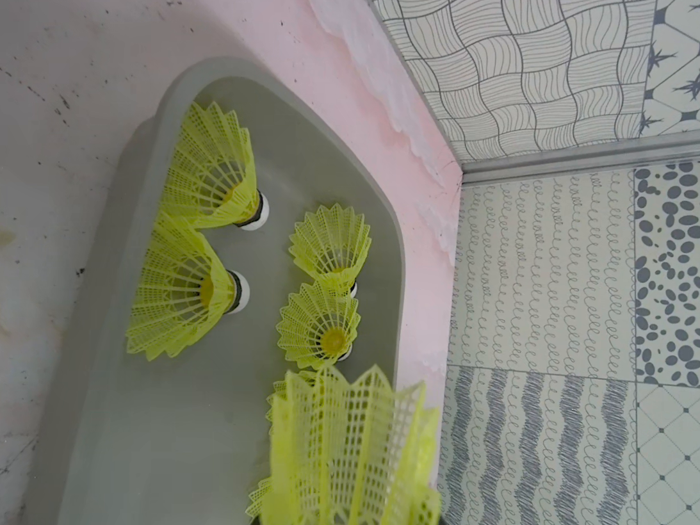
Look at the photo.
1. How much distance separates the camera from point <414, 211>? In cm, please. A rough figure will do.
Maybe 58 cm.
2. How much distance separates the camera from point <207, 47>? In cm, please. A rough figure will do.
Maybe 28 cm.
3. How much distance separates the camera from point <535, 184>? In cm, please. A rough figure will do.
Maybe 78 cm.
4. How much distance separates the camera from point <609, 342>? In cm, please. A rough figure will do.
Maybe 65 cm.
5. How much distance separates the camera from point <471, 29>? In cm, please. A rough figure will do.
Maybe 54 cm.
